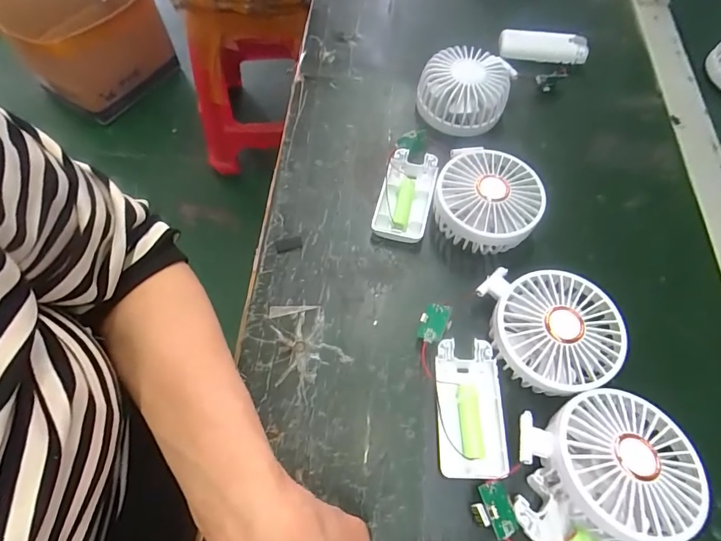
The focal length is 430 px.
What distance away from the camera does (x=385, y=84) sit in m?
0.46

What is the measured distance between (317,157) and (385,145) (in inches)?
2.63

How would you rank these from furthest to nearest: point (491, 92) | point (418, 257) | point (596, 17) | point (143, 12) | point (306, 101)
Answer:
point (143, 12) > point (596, 17) > point (306, 101) > point (491, 92) > point (418, 257)

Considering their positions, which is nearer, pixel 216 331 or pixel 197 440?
pixel 197 440

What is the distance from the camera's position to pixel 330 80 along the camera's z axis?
46.5cm

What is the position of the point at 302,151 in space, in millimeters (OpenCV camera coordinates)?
(-56, -117, 422)

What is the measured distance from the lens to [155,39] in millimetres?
1391

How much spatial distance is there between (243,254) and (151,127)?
1.771 feet

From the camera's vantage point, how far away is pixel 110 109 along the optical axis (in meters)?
1.36

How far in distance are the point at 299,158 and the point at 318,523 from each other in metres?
0.31

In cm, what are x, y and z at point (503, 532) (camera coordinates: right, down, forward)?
(8.6, 15.8, 26.1)

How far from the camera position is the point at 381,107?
446 millimetres

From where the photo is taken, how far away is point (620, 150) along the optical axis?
1.447ft

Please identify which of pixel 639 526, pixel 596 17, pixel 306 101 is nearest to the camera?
pixel 639 526

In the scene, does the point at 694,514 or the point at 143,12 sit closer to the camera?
the point at 694,514

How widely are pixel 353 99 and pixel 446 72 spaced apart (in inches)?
3.89

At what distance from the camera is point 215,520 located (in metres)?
0.22

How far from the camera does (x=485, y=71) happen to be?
0.41 metres

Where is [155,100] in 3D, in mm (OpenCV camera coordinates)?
(-653, -539, 1374)

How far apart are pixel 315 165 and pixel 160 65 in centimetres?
133.4

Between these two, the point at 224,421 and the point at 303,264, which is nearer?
the point at 224,421

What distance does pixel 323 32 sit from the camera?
0.50m

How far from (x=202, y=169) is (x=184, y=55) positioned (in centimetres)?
122.0
